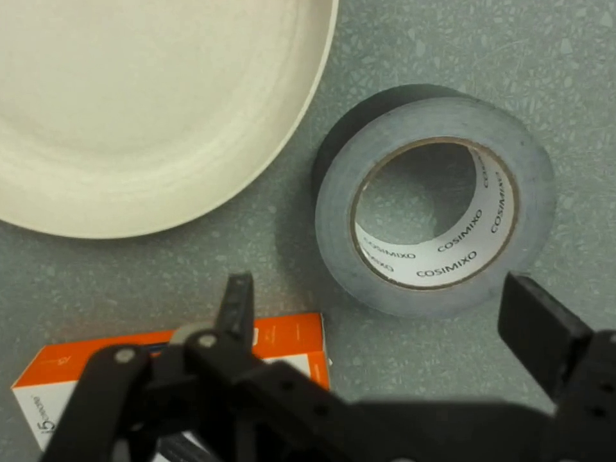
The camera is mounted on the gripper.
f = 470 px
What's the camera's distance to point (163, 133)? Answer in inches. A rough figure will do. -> The estimated depth of point (163, 133) from the camera is 10 in.
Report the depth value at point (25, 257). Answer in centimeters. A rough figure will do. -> The range from the camera to point (25, 257) is 29 cm.
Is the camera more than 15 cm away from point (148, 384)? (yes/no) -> no
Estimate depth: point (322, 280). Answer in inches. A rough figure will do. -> Measured from the camera, point (322, 280) is 12 in away.
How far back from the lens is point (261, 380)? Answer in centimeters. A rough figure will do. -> Point (261, 380) has a depth from the camera of 9 cm.
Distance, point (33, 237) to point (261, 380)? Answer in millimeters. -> Point (33, 237) and point (261, 380) sit about 257 mm from each other.
